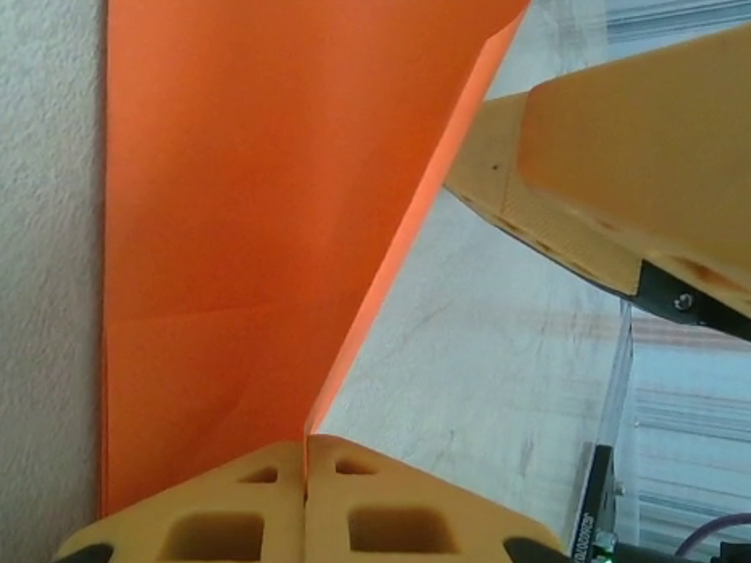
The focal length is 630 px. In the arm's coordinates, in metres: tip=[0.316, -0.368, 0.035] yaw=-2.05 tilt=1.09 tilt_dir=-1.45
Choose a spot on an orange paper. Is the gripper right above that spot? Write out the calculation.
Orange paper: pixel (315, 10)
Spot straight below the gripper: (233, 452)
Error right in the picture ~ 0.007 m
Error up in the picture ~ 0.073 m
Picture right, in the arm's axes = (cos(yaw), sin(yaw)) = (cos(-2.05), sin(-2.05)) = (-0.461, -0.887)
Picture up, in the arm's axes = (-sin(yaw), cos(yaw)) = (0.887, -0.461)
Move = error right * picture right + error up * picture up = 0.007 * (-0.461, -0.887) + 0.073 * (0.887, -0.461) = (0.062, -0.040) m
Goal = tip + move = (0.316, -0.368) + (0.062, -0.040) = (0.378, -0.408) m
Length of the move = sqrt(0.062**2 + (-0.040)**2) = 0.074 m
Lined up (within 0.02 m)? 0.074 >= 0.02, so no
